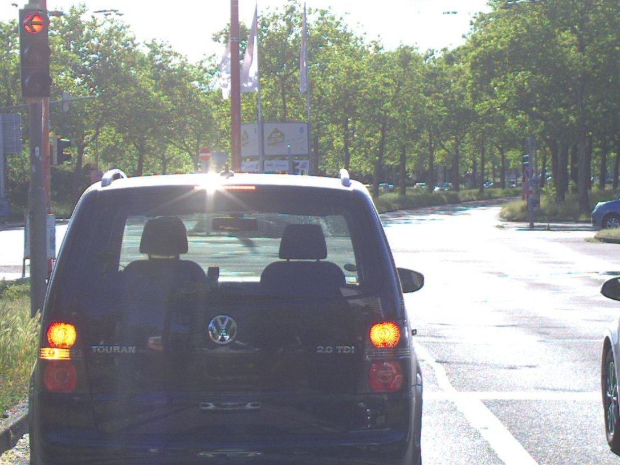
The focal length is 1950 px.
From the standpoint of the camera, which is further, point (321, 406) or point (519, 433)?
point (519, 433)

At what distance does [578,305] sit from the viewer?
2860 centimetres

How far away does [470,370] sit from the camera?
17388 mm

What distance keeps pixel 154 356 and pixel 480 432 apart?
5171 mm

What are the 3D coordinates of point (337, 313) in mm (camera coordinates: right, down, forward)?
(112, 328, 8014)

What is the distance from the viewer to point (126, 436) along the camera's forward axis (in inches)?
314

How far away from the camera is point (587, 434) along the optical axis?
42.2ft

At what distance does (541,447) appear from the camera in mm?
12032

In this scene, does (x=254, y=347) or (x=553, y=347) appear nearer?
(x=254, y=347)

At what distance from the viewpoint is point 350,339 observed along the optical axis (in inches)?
316

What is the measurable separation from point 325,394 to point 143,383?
803mm

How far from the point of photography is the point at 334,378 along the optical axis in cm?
800

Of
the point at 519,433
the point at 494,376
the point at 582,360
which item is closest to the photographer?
the point at 519,433

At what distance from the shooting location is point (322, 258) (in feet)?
26.6

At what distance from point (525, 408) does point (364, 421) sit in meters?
6.36

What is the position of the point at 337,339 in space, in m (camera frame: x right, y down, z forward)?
(0.11, 0.44, 8.01)

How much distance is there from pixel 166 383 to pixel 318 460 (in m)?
0.69

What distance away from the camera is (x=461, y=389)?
51.2 ft

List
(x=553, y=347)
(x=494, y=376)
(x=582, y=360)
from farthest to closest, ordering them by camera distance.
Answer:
(x=553, y=347) → (x=582, y=360) → (x=494, y=376)

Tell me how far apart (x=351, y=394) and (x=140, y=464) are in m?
0.91

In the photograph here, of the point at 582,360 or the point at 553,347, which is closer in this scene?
the point at 582,360

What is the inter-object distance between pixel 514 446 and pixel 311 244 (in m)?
4.17

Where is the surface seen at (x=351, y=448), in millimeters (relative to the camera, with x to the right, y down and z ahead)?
(170, 871, 7937)
